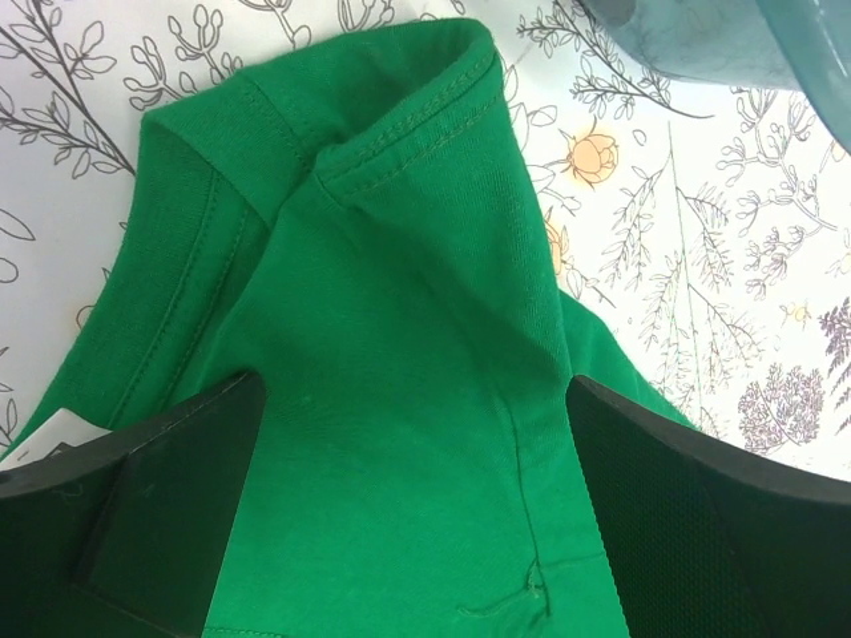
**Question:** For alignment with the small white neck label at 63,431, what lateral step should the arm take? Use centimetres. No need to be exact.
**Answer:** 8 centimetres left

